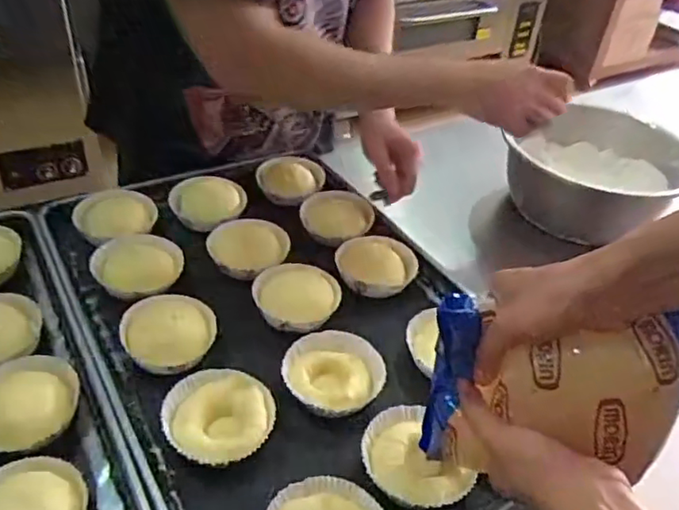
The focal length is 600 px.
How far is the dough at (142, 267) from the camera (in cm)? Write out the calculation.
Opposite edges: (89, 266), (184, 266)
True span ≈ 11.2 cm
Apparent span = 184 - 89 = 95 px
Depth = focal length × true span / apparent span = 600 × 11.2 / 95 = 70.7 cm
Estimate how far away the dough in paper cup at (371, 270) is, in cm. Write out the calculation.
Opposite edges: (335, 264), (418, 264)
True span ≈ 10.3 cm
Apparent span = 418 - 335 = 83 px
Depth = focal length × true span / apparent span = 600 × 10.3 / 83 = 74.5 cm
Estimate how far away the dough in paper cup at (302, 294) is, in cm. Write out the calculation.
Opposite edges: (252, 297), (342, 297)
True span ≈ 10.2 cm
Apparent span = 342 - 252 = 90 px
Depth = focal length × true span / apparent span = 600 × 10.2 / 90 = 68.0 cm
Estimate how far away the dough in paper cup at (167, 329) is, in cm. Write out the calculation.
Opposite edges: (118, 333), (217, 333)
True span ≈ 10.4 cm
Apparent span = 217 - 118 = 99 px
Depth = focal length × true span / apparent span = 600 × 10.4 / 99 = 63.0 cm
